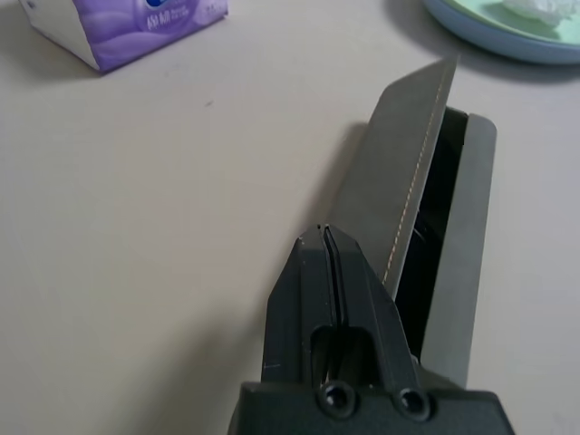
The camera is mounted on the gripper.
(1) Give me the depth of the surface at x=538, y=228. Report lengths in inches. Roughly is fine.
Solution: 8
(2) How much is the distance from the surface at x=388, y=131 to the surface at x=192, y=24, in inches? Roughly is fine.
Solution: 7
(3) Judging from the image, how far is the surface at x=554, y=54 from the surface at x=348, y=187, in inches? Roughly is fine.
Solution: 9
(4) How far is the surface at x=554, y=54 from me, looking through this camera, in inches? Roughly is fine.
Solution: 11
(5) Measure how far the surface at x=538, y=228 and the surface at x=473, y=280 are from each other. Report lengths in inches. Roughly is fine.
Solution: 3
